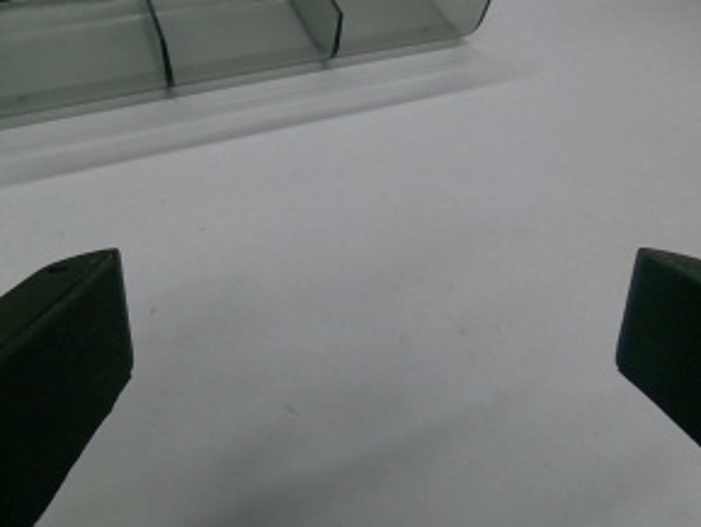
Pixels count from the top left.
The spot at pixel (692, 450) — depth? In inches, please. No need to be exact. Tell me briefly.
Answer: It's 6 inches away.
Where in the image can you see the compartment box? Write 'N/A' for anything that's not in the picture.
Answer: (190, 47)
